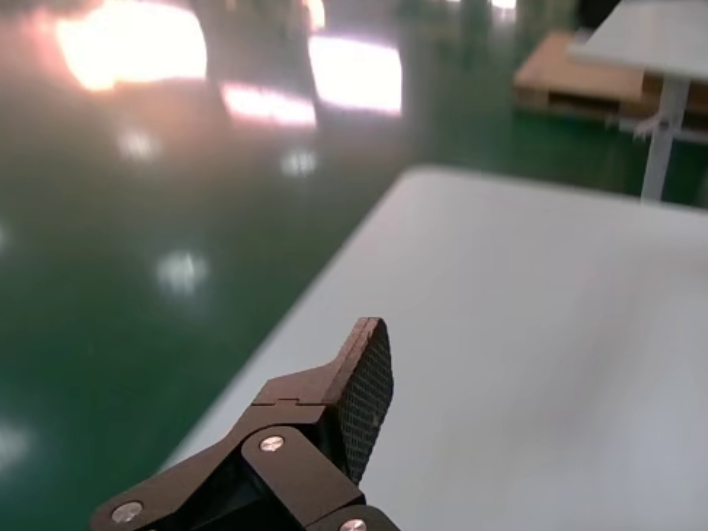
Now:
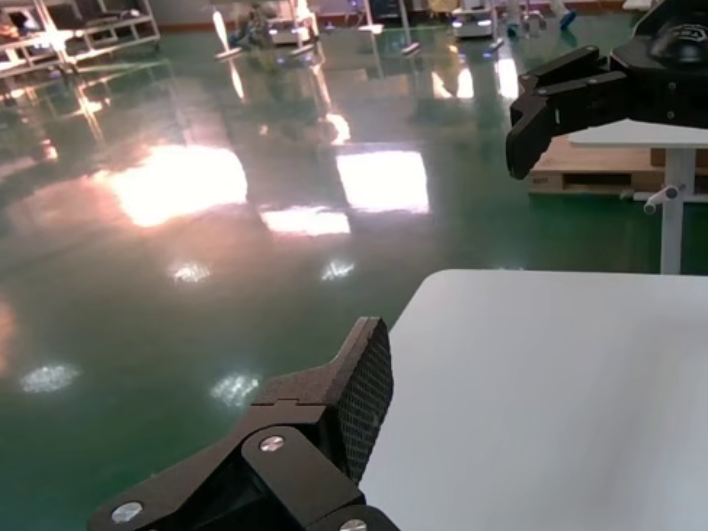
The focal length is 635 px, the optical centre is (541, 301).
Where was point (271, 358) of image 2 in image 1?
[224, 248]
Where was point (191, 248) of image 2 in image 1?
[142, 120]
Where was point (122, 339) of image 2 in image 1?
[62, 208]
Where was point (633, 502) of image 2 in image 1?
[602, 436]
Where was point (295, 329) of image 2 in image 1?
[252, 219]
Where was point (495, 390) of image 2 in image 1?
[467, 306]
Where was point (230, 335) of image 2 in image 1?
[181, 217]
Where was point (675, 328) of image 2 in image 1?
[659, 263]
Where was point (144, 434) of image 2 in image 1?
[82, 310]
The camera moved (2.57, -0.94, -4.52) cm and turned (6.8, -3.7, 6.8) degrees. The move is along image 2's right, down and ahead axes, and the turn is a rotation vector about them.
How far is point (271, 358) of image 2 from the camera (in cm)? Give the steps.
In image 1: (224, 248)
Lens distortion: small
Corrected for the turn = (224, 248) rotated by (-6.8, 3.7, -6.8) degrees = (274, 358)
Parallax in x = 274 - 271 = 3 px, too small to triangulate
Depth by eye: about 208.9 cm
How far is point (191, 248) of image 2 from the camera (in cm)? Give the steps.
In image 1: (142, 120)
Lens distortion: small
Corrected for the turn = (142, 120) rotated by (-6.8, 3.7, -6.8) degrees = (192, 247)
Parallax in x = 192 - 191 = 1 px, too small to triangulate
Depth by eye: about 269.3 cm
